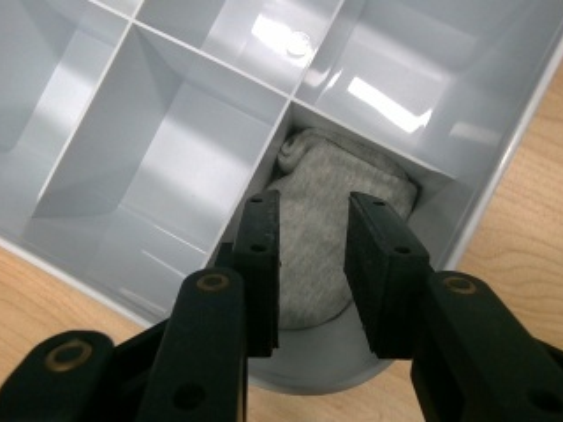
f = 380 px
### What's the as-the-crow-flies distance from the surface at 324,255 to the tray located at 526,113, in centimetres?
About 7.6 cm.

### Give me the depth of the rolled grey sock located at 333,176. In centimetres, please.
About 14.0 cm.

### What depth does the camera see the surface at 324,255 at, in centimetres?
About 13.9 cm.

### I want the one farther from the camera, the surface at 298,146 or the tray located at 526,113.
The surface at 298,146.

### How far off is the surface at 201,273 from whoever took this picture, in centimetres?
About 7.4 cm.

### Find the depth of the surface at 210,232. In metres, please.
About 0.179 m.

